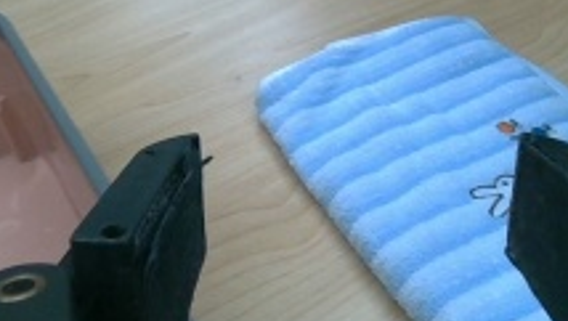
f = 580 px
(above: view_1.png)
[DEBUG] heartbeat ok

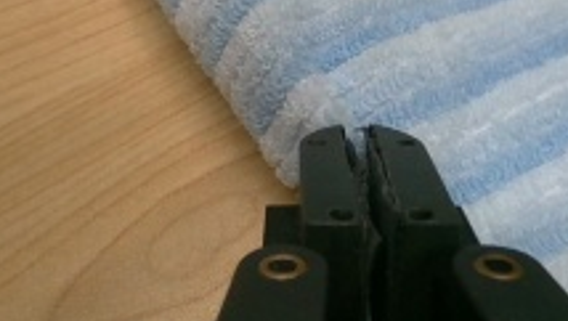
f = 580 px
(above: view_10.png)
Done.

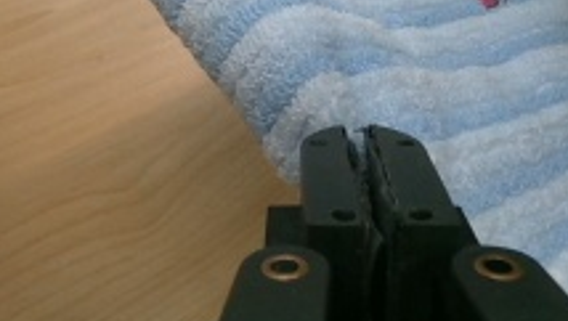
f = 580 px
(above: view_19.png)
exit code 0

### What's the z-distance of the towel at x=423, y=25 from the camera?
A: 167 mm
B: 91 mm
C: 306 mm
A

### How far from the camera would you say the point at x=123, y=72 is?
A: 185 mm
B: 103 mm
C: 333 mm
C

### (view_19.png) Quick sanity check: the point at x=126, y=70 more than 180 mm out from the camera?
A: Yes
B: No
A

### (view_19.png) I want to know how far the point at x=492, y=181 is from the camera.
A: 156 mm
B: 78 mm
A

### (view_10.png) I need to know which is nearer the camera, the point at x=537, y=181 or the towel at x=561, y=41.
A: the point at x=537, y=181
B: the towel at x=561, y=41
A

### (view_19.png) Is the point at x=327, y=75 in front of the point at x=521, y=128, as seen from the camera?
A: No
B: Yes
B

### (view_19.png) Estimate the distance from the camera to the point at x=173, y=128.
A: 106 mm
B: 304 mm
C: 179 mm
B

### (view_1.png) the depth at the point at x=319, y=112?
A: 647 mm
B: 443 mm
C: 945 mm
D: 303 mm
D

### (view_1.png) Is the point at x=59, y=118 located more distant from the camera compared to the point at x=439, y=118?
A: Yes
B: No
B

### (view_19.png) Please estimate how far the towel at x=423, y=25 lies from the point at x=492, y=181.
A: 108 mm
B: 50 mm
B

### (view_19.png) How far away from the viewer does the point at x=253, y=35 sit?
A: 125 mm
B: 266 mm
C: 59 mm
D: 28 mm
A

